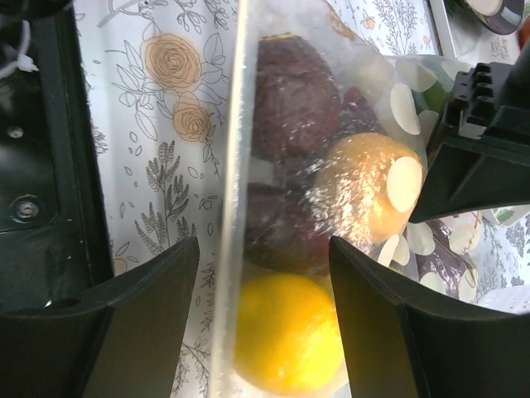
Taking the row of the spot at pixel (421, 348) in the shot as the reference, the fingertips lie above it.
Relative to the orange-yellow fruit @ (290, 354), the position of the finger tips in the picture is higher.
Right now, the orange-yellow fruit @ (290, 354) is 5.8 centimeters from the gripper tips.
